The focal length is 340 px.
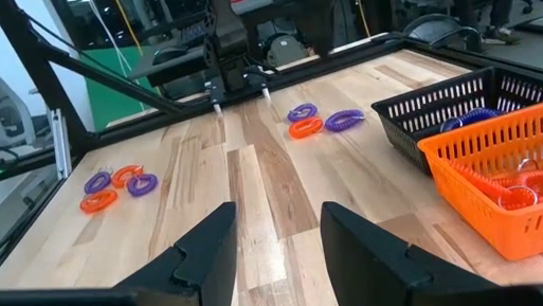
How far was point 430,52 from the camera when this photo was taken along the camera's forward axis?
0.671 metres

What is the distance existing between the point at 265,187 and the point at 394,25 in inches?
111.93

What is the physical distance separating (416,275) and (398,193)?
0.302m

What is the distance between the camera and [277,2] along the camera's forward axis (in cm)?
34.3

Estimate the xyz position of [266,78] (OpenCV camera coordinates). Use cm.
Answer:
(-1.2, -15.9, 74.3)

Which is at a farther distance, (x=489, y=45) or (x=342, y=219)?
(x=489, y=45)

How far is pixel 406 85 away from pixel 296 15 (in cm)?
27.7

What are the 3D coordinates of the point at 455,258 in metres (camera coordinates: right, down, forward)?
(0.139, 0.080, 0.266)

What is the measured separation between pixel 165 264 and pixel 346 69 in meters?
0.719

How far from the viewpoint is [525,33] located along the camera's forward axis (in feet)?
10.000

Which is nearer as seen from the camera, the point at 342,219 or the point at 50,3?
the point at 342,219

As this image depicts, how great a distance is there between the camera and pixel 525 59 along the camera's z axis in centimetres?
258.3

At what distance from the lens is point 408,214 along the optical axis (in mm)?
320

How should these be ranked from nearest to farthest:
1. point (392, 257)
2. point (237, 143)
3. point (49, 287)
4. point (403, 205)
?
point (392, 257) < point (403, 205) < point (49, 287) < point (237, 143)

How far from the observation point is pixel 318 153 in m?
0.459

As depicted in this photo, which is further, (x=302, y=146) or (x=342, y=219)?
(x=302, y=146)

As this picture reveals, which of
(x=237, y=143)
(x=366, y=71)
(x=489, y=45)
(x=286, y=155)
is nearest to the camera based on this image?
(x=286, y=155)

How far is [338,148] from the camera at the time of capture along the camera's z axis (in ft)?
1.496

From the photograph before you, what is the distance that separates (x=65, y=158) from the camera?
2.143ft

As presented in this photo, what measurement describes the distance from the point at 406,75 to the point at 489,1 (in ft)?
10.200

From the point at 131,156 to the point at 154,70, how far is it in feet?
1.729

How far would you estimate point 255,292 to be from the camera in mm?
285

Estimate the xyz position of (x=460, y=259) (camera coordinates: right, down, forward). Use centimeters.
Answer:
(14.1, 8.0, 26.4)
